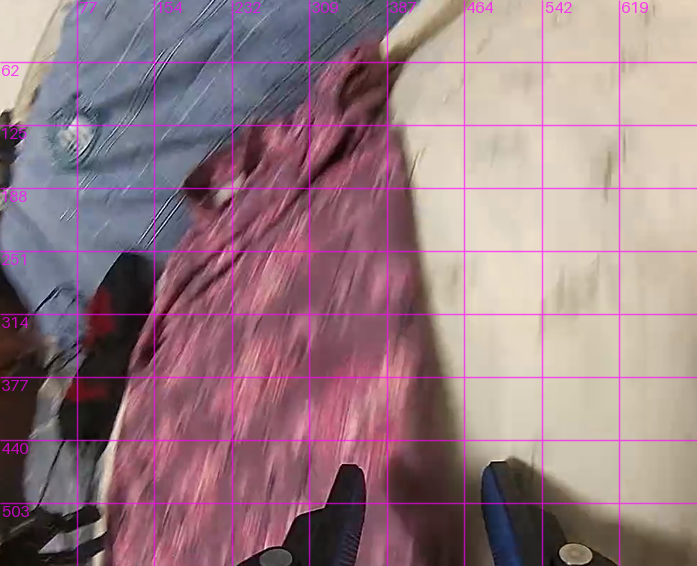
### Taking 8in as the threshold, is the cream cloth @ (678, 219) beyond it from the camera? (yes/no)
No

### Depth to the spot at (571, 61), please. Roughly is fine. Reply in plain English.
Approximately 5in.

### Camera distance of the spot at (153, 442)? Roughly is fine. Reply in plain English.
Looks like 12in.

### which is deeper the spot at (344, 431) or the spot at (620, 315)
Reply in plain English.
The spot at (344, 431) lies farther out.

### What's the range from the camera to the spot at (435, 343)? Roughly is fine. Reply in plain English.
Roughly 5in.

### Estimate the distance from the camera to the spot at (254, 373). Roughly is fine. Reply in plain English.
Its depth is about 8in.

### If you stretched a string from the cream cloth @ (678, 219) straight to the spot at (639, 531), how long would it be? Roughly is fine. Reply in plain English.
About 3in, straight-line.

